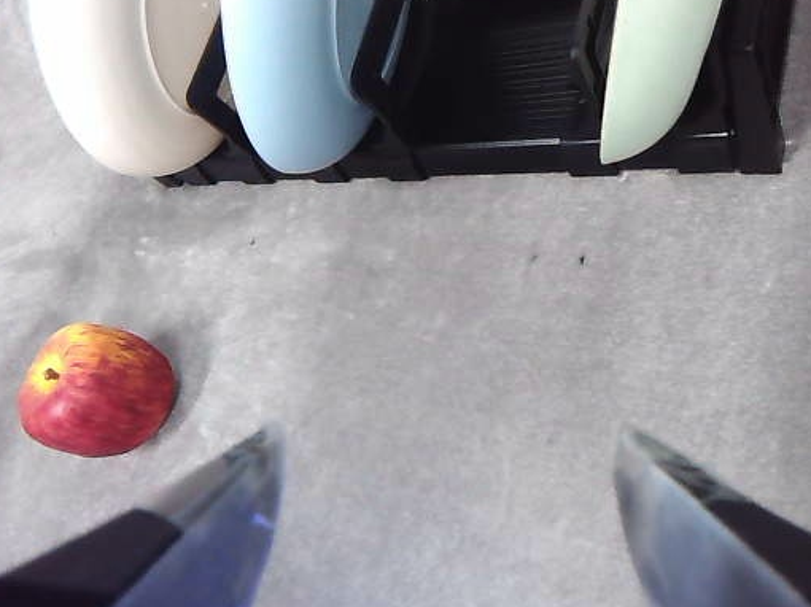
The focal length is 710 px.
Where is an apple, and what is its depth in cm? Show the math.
Pixel: (94, 390)
Edge pixels: (73, 454), (125, 330)
Span in the image = √((125 − 73)² + (454 − 330)²) = 134 px
Actual span ≈ 7.1 cm
Distance = focal length × actual span / span in the image = 710 × 7.1 / 134 = 37.6 cm
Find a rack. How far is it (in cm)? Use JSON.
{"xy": [512, 83], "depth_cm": 38.4}
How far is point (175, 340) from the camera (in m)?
0.442
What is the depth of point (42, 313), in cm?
52.4
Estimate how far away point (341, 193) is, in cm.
42.1
